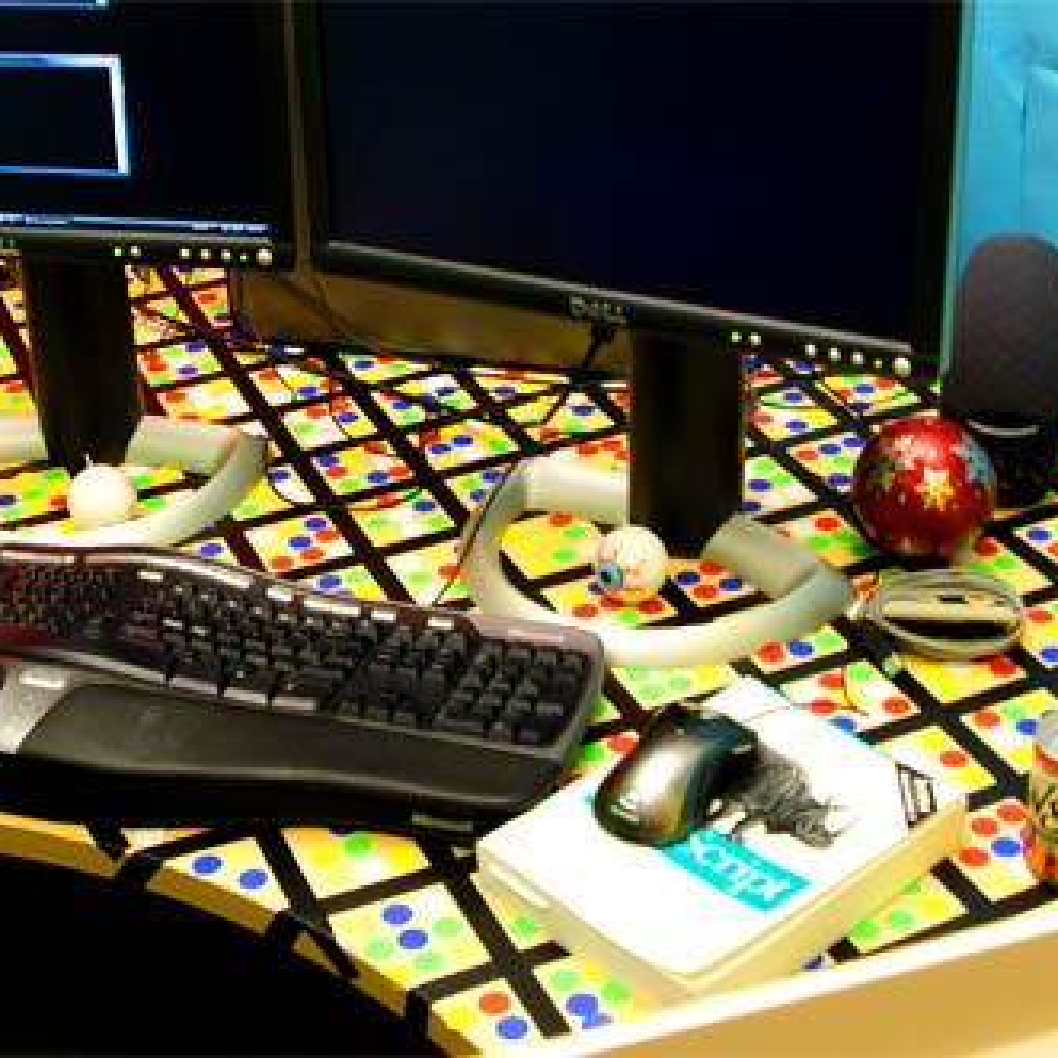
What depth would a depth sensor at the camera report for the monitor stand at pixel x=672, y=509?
About 2.17 m
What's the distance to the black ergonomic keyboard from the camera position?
About 1.97 m
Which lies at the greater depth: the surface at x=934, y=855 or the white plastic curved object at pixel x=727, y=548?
The white plastic curved object at pixel x=727, y=548
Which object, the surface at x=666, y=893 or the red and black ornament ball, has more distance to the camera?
The red and black ornament ball
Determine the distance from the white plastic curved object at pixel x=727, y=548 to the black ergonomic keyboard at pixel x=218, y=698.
About 0.41 m
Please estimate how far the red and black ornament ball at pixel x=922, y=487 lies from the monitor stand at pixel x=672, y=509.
About 0.19 m
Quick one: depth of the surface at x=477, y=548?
About 2.16 m
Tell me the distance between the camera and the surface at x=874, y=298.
About 1.92 m
